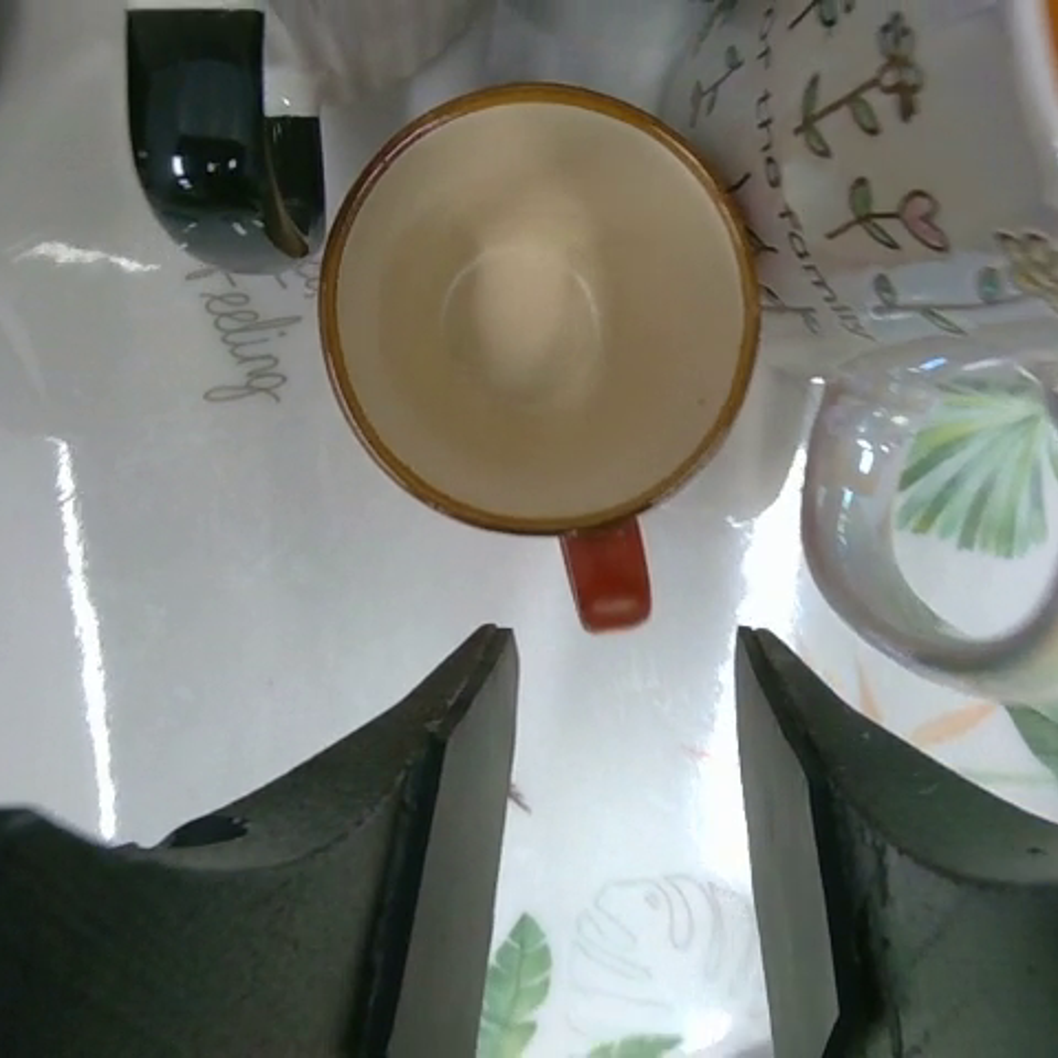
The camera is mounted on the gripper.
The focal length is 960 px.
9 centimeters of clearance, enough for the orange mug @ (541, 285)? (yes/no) Yes.
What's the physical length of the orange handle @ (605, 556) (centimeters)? 1.7 centimeters.
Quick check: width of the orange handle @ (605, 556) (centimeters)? 1.2 centimeters.
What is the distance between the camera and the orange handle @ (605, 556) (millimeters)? 151 millimeters.
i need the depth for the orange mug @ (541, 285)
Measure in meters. 0.188 meters.
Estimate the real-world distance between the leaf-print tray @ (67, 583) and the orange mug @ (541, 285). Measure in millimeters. 110 millimeters.
